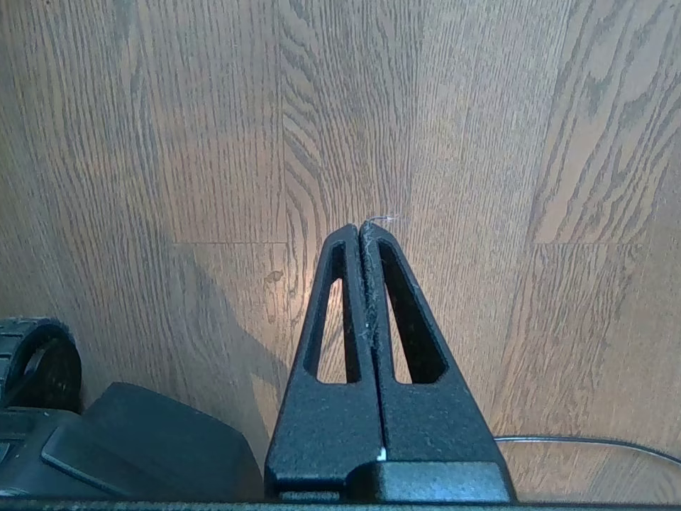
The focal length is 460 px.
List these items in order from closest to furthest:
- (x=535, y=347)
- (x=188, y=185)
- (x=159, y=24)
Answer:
(x=159, y=24), (x=188, y=185), (x=535, y=347)

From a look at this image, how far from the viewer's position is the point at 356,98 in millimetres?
420

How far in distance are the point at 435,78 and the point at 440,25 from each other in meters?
0.043

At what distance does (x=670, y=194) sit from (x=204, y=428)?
0.536 metres

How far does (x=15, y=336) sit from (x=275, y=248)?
0.881ft

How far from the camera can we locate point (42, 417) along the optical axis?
1.140 ft

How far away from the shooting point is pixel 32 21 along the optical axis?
38.8 centimetres

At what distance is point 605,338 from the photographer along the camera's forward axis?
52.9 cm

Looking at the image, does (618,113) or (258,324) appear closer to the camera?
(618,113)

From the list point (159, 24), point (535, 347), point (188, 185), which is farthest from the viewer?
point (535, 347)

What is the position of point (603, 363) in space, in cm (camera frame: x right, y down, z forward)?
(30.6, 12.7, 54.3)

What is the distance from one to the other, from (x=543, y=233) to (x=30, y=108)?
0.517 m

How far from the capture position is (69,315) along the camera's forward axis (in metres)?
0.512

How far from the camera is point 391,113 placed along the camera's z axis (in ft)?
1.397

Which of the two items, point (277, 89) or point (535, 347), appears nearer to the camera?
point (277, 89)

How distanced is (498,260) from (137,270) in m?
0.387

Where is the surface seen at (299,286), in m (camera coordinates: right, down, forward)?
(-0.045, 0.034, 0.499)

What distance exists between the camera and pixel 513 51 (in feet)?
1.331

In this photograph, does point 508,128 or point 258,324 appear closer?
point 508,128

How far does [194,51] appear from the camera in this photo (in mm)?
402

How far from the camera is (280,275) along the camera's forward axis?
493 mm

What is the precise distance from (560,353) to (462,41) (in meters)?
0.359

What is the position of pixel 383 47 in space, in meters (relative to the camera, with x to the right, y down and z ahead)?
(0.037, -0.182, 0.403)
